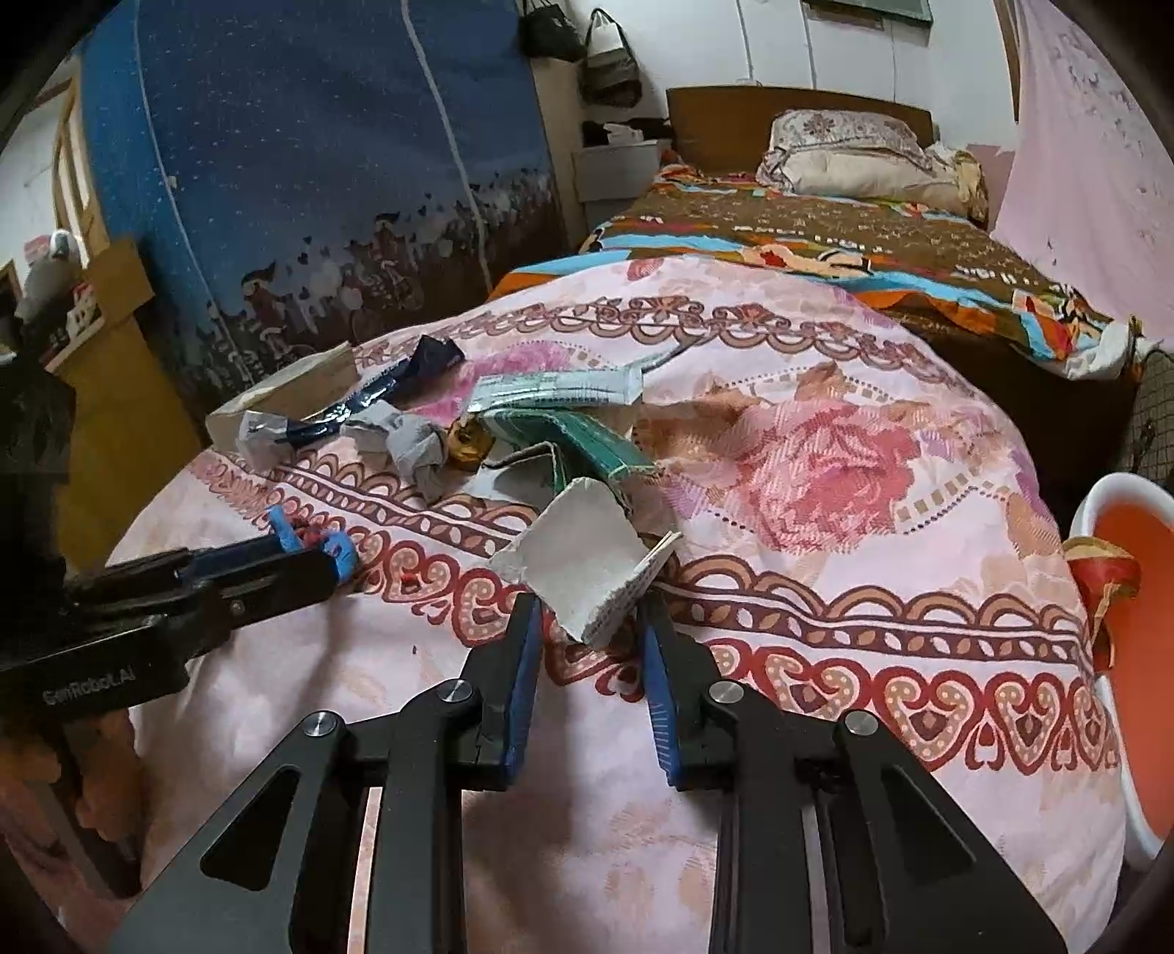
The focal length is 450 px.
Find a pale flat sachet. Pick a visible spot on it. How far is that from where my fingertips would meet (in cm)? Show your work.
Where the fingertips would meet: at (585, 614), depth ≈ 12.9 cm
Pale flat sachet: at (558, 385), depth ≈ 17.2 cm
Forward = object depth - fingertip depth = 17.2 - 12.9 = 4.3 cm
Right of the fingertips ≈ -1.0 cm
Down from the fingertips ≈ -7.7 cm
Straight-line distance = sqrt(forward^2 + right^2 + down^2) = sqrt(4.3^2 + (-1.0)^2 + (-7.7)^2) = 8.9 cm
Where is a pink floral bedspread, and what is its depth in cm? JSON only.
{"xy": [844, 454], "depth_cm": 15.3}
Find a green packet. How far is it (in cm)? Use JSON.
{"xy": [587, 439], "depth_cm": 14.1}
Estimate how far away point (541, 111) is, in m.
1.41
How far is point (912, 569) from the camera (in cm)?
11.1
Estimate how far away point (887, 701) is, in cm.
8.1
